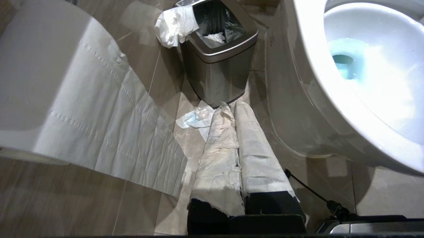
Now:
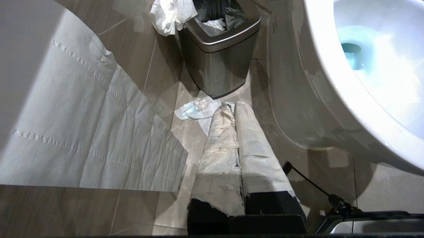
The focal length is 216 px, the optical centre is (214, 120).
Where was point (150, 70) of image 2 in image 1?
[154, 80]
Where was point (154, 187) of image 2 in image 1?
[156, 187]
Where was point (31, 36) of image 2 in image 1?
[65, 37]
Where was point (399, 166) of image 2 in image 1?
[389, 166]
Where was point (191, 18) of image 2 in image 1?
[192, 32]
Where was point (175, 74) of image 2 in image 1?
[176, 85]
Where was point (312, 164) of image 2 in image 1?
[310, 171]
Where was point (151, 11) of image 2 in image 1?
[156, 25]
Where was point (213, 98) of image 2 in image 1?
[213, 108]
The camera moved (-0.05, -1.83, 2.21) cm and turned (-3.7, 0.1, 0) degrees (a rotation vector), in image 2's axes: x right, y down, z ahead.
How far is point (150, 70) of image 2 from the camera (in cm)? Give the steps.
In image 1: (154, 80)
Lens distortion: small
With the camera's turn undone = (154, 80) rotated by (3.7, -0.1, 0) degrees = (153, 65)
Disparity in y = 65 - 70 = -5 px, too small to triangulate
Depth ≈ 52.2 cm
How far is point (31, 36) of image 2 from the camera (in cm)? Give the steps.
In image 1: (65, 37)
Lens distortion: small
With the camera's turn undone = (65, 37) rotated by (3.7, -0.1, 0) degrees = (60, 20)
Disparity in x = 60 - 31 = 29 px
Pixels from centre = 60 - 214 = -154 px
Depth = (focal length · move right - pixels from centre · move ahead) / disparity = (216 · (-0.05) - (-154) · 2.21) / 29 = (-10.8 - (-340.34)) / 29 = 329.54 / 29 = 11.4 cm
